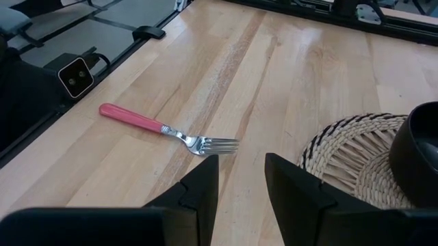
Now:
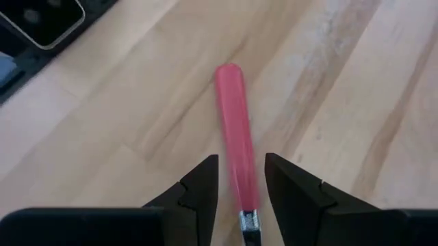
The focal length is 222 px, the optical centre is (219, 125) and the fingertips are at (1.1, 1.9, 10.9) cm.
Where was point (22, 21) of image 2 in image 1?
[68, 84]
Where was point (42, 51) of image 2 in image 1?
[72, 99]
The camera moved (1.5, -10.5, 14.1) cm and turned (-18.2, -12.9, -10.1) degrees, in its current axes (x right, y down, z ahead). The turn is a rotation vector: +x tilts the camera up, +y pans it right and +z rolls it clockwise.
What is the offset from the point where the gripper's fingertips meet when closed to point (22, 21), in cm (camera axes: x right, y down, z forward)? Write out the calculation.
Match in image 1: (68, 84)
Lens distortion: small
Corrected for the turn = (68, 84) rotated by (18.2, 12.9, 10.1) degrees = (134, -9)
Shift in x = 134 - 22 = 112 px
Pixels from centre = 134 - 219 = -85 px
Depth = (focal length × move right - pixels from centre × move ahead) / shift = (222 × 1.5 - (-85) × 14.1) / 112 = (333 - (-1198.5)) / 112 = 1531.5 / 112 = 13.7 cm
Right of the camera ≈ -12.3 cm
Down from the camera ≈ -6.5 cm
From the fingertips = (right, down, depth) - fingertips = (-12.3, -6.5, 13.7) - (1.1, 1.9, 10.9) = (-13.4, -8.4, 2.8) cm
Would the fingertips close on that exact spot? no
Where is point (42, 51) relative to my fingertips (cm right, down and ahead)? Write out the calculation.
Match in image 1: (72, 99)
Lens distortion: small
Corrected for the turn = (72, 99) rotated by (18.2, 12.9, 10.1) degrees = (137, 8)
Shift in x = 137 - 42 = 95 px
Pixels from centre = 137 - 219 = -82 px
Depth = (focal length × move right - pixels from centre × move ahead) / shift = (222 × 1.5 - (-82) × 14.1) / 95 = (333 - (-1156.2)) / 95 = 1489.2 / 95 = 15.7 cm
Right of the camera ≈ -12.7 cm
Down from the camera ≈ -5.3 cm
From the fingertips = (right, down, depth) - fingertips = (-12.7, -5.3, 15.7) - (1.1, 1.9, 10.9) = (-13.8, -7.2, 4.8) cm
Would the fingertips close on that exact spot? no
